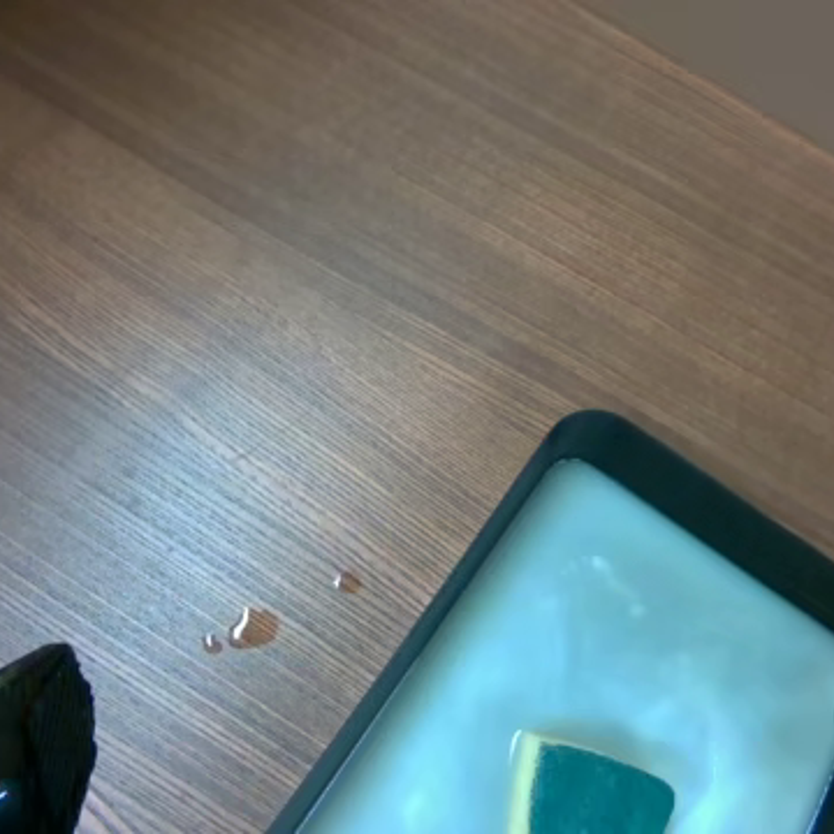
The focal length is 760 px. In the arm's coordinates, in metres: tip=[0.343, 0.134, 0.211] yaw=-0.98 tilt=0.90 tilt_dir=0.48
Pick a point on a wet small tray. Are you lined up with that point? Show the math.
Wet small tray: at (638, 626)
Going straight down, the gripper lands at: (386, 741)
Offset right in the image ≈ 0.106 m
Offset up in the image ≈ 0.047 m
Image right, in the arm's axes = (cos(yaw), sin(yaw)) = (cos(-0.98), sin(-0.98)) = (0.557, -0.830)
Image up, in the arm's axes = (-sin(yaw), cos(yaw)) = (0.830, 0.557)
Move = offset right × image right + offset up × image up = 0.106 × (0.557, -0.830) + 0.047 × (0.830, 0.557) = (0.098, -0.062) m
Goal = tip + move = (0.343, 0.134) + (0.098, -0.062) = (0.441, 0.072) m
Distance to move = √(0.098² + (-0.062)²) = 0.116 m
Lined up (within 0.02 m)? 0.116 ≥ 0.02, so no
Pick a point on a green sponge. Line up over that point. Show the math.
Green sponge: at (582, 791)
Going straight down, the gripper lands at: (386, 741)
Offset right in the image ≈ 0.070 m
Offset up in the image ≈ -0.017 m
Image right, in the arm's axes = (cos(yaw), sin(yaw)) = (cos(-0.98), sin(-0.98)) = (0.557, -0.830)
Image up, in the arm's axes = (-sin(yaw), cos(yaw)) = (0.830, 0.557)
Move = offset right × image right + offset up × image up = 0.070 × (0.557, -0.830) + (-0.017) × (0.830, 0.557) = (0.025, -0.068) m
Goal = tip + move = (0.343, 0.134) + (0.025, -0.068) = (0.368, 0.066) m
Distance to move = √(0.025² + (-0.068)²) = 0.072 m
Already lined up (within 0.02 m)? 0.072 ≥ 0.02, so no
